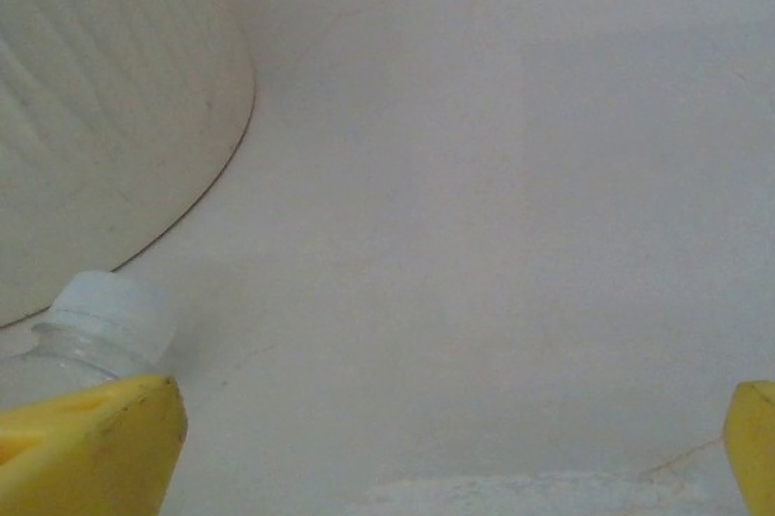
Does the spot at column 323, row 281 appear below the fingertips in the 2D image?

No.

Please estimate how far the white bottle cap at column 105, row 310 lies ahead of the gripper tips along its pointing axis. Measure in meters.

0.051 m forward.

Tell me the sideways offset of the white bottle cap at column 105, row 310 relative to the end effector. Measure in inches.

3.7 in to the left, roughly.

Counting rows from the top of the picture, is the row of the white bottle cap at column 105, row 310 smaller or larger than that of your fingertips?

The row number is smaller for the white bottle cap at column 105, row 310.

